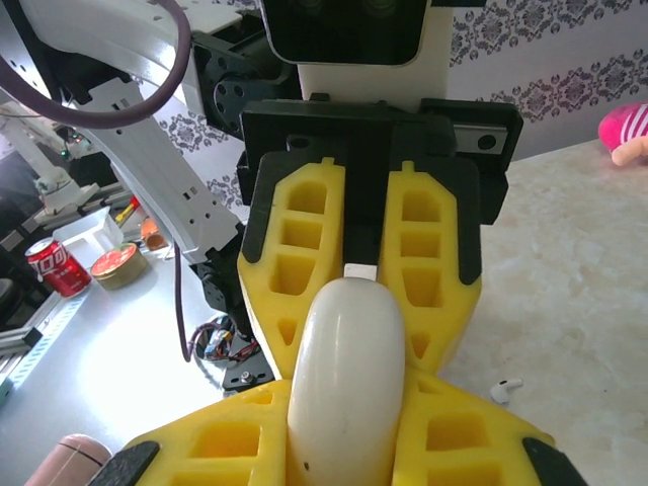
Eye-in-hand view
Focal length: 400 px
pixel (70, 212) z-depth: 1.23 m
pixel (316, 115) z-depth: 0.13 m
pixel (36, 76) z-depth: 0.33 m
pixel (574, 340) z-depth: 0.38 m
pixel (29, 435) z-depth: 0.52 m
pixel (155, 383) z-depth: 0.53 m
